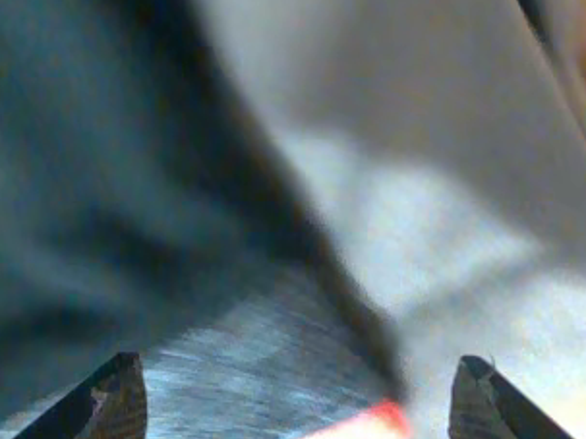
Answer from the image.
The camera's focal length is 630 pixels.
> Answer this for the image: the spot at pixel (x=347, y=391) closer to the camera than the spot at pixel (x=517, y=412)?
no
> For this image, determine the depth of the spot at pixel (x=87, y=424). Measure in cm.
7.2 cm
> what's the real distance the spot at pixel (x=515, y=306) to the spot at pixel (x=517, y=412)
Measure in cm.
8.4 cm
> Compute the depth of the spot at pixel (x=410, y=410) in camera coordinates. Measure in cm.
16.9 cm
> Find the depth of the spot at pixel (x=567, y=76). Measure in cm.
15.4 cm
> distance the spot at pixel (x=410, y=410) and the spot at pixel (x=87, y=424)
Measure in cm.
11.4 cm
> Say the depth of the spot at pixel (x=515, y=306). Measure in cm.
15.4 cm
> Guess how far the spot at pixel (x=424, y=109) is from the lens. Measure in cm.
14.7 cm
